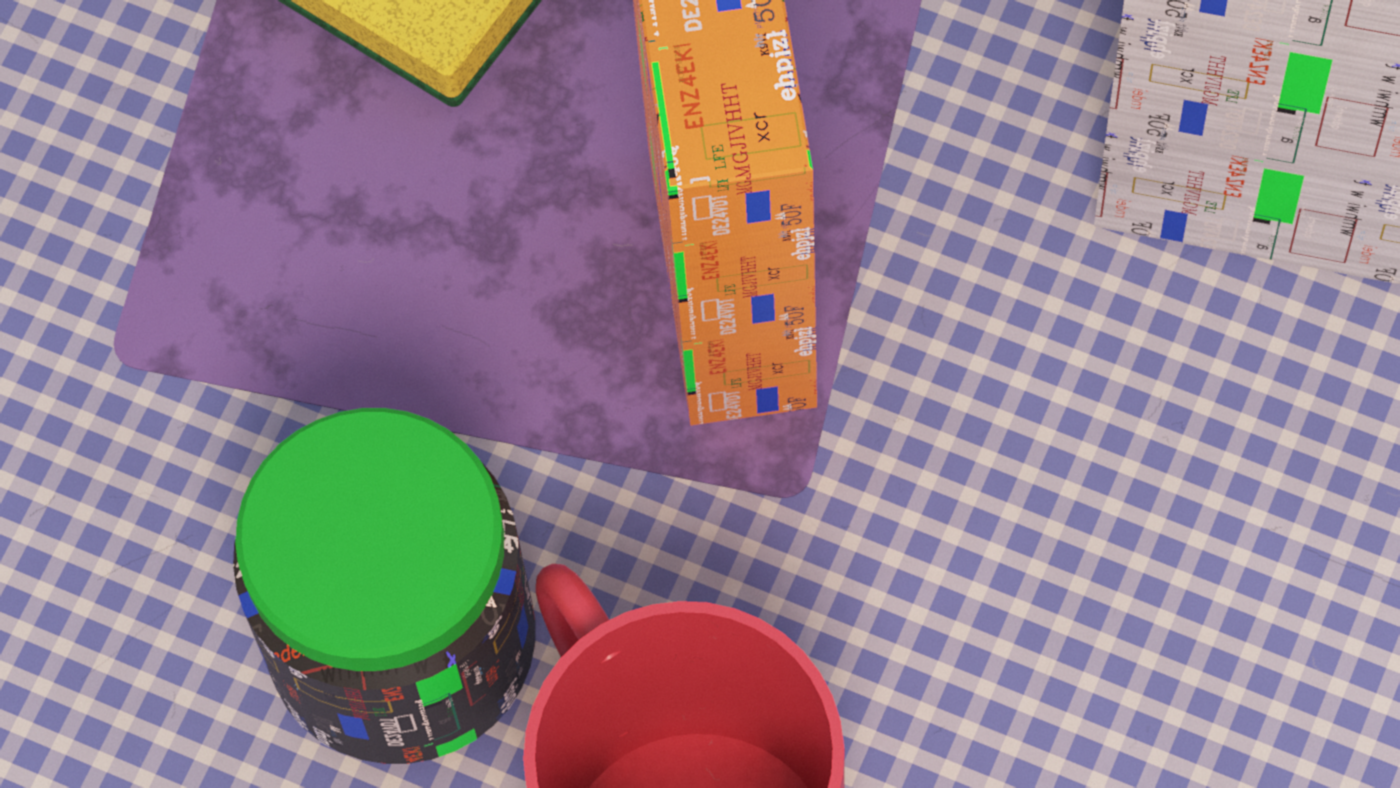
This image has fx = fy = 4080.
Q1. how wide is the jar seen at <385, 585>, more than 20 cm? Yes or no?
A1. no

